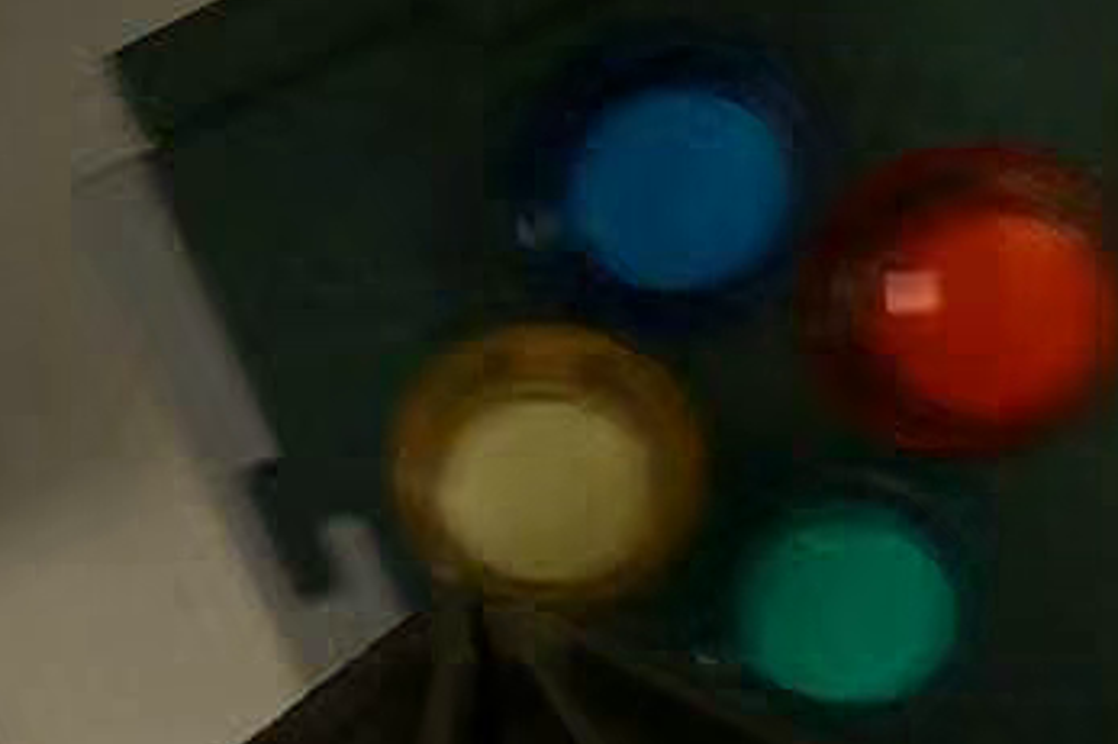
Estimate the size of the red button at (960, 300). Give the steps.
Actual size: about 3.0 cm
Opposite edges: (807, 347), (1112, 254)
Size in the image = sqrt((1112 - 807)^2 + (347 - 254)^2) = 319 px
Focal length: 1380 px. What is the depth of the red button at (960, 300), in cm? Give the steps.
Distance = focal length * actual size / size in the image = 1380 * 3.0 / 319 = 13.0 cm
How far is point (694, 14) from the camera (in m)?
0.138
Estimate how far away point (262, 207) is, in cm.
14.8
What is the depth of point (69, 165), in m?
0.239
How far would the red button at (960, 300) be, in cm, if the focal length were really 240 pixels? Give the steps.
Distance = focal length * actual size / size in the image = 240 * 3.0 / 319 = 2.3 cm
